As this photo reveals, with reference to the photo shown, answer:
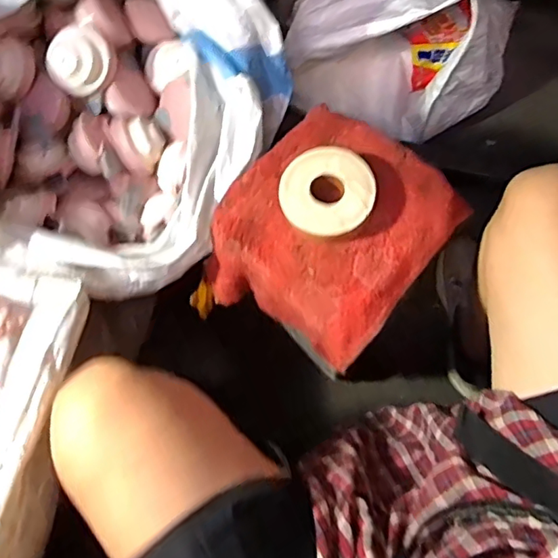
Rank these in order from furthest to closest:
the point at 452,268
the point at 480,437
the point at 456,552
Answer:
the point at 452,268 → the point at 480,437 → the point at 456,552

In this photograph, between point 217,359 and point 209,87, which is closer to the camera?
point 209,87

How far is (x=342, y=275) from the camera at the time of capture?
57.3cm

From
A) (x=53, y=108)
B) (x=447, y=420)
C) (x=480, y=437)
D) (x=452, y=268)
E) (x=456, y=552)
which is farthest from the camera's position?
(x=452, y=268)

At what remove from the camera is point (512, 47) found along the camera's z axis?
119.3 cm

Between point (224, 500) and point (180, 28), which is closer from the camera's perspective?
point (224, 500)

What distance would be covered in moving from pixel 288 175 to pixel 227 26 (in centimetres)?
21.8

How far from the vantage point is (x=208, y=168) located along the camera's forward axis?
63.7cm

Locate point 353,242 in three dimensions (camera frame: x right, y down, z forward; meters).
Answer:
(0.079, -0.044, 0.576)

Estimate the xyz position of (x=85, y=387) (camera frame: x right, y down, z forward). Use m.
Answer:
(-0.162, 0.083, 0.486)

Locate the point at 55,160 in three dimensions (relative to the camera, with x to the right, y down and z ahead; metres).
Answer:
(-0.292, -0.159, 0.693)

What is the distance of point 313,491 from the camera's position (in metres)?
0.540

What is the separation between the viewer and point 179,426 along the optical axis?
1.616ft

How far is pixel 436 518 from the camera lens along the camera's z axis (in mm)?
495

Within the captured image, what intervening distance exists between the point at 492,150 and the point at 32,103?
792 mm

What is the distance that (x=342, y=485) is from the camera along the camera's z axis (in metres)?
0.550

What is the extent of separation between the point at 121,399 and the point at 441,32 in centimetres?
85.7

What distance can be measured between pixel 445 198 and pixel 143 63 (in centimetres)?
46.1

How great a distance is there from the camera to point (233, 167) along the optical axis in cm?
63.7

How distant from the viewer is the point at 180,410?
502 millimetres

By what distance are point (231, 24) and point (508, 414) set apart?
0.515 metres

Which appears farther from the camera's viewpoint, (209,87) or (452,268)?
(452,268)

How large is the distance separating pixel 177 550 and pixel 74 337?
22.8 centimetres
